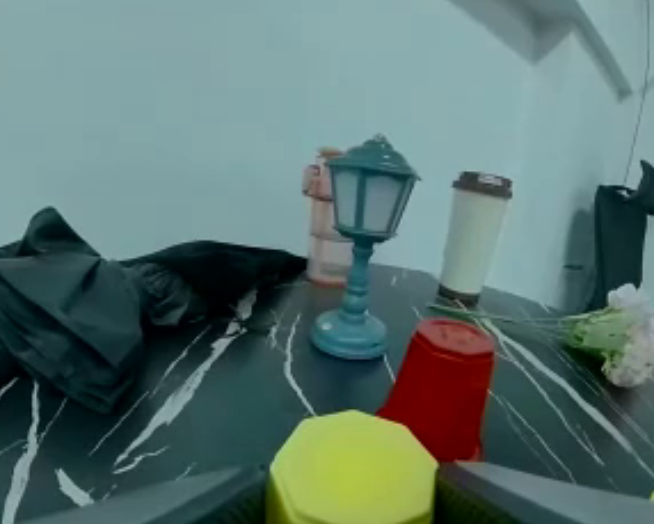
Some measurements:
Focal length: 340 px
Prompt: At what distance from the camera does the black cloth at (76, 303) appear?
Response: 20.0 centimeters.

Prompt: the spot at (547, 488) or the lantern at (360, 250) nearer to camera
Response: The spot at (547, 488).

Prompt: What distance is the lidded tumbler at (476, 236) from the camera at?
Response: 47.7 centimeters.

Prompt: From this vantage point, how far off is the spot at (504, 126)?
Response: 90.9 centimeters.

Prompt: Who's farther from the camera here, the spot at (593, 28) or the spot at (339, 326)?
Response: The spot at (593, 28).

